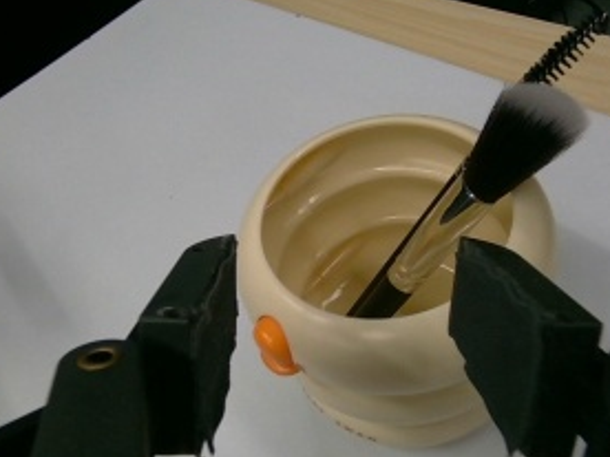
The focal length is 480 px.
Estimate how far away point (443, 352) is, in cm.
13.0
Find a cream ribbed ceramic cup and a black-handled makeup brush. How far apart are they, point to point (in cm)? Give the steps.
Cream ribbed ceramic cup: at (339, 204), depth ≈ 20.6 cm
Black-handled makeup brush: at (538, 120), depth ≈ 12.0 cm
Gap in the image plane ≈ 4.5 cm
Depth gap = 20.6 − 12.0 = 8.6 cm
Straight-line distance = √(gap in the image plane² + depth gap²) = √(4.5² + 8.6²) = 9.7 cm
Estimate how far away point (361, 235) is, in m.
0.22
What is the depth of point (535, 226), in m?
0.14
